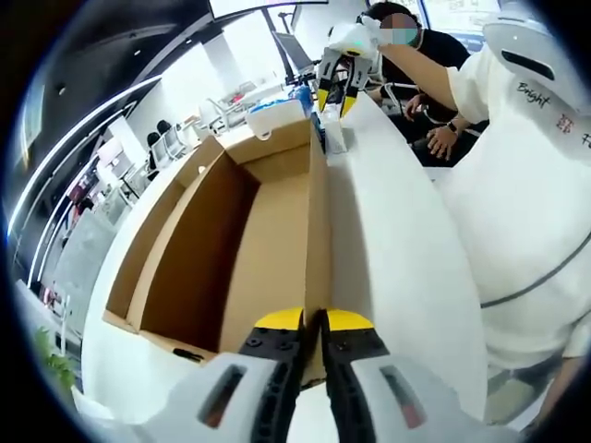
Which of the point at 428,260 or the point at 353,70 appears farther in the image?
the point at 353,70

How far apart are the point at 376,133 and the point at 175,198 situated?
0.432 meters

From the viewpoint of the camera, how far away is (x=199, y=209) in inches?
8.47

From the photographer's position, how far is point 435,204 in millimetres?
205

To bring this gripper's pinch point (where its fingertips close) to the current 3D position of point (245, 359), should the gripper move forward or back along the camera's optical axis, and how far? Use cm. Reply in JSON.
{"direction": "back", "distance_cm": 6.7}

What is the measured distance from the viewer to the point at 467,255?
0.497ft

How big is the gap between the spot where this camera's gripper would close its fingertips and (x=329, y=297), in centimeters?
4.1

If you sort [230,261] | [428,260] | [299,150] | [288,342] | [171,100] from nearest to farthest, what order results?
[288,342]
[428,260]
[230,261]
[299,150]
[171,100]

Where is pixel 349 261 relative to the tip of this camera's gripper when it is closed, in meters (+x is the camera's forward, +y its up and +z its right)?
(0.072, 0.011, 0.043)

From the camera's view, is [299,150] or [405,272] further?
[299,150]

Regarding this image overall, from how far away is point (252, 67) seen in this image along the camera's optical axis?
3.176 meters

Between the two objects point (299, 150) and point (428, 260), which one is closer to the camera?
point (428, 260)

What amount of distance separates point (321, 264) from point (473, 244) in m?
0.167

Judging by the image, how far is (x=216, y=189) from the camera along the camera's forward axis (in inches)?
10.02

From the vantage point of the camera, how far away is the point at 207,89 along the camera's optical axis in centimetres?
334.6

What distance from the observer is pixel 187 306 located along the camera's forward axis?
16.0cm

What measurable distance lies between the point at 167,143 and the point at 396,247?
3.476 metres

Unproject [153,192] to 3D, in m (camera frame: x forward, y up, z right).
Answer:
(0.651, 0.142, -0.701)

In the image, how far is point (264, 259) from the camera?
228 mm

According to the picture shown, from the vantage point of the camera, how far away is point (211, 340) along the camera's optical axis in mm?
172

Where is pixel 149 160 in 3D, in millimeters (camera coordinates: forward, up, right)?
(1996, 941, -2369)

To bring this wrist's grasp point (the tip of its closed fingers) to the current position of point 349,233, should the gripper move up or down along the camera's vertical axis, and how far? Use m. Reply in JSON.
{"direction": "up", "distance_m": 0.039}

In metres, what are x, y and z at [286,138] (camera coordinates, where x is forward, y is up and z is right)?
(0.272, 0.129, -0.036)

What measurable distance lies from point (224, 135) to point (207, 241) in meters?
0.712

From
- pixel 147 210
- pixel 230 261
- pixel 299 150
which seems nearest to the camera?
pixel 230 261

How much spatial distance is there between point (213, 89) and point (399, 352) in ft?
17.139

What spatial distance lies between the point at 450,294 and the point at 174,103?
5809mm
